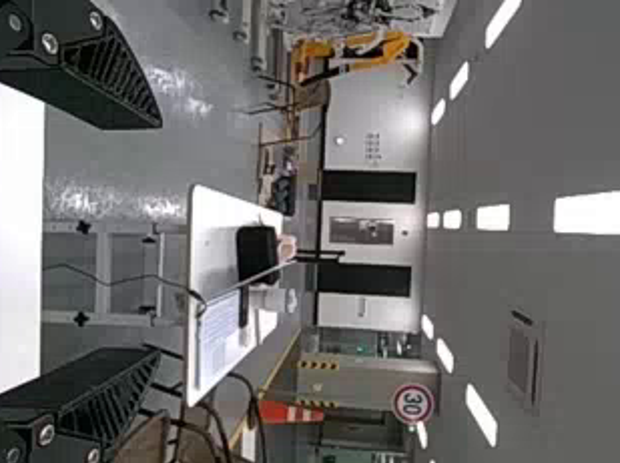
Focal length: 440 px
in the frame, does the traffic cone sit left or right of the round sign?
left
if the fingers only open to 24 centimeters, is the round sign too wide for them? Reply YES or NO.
YES
